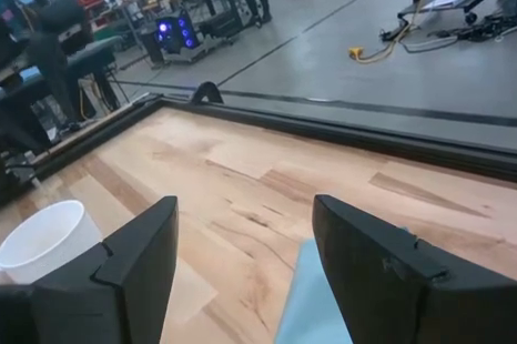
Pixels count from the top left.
Operator: Which ways, and how much each, should the gripper shift so its fingertips land on the cloth near (312, 325)?
Robot: 0.058 meters right, then 0.142 meters down, then 0.087 meters forward
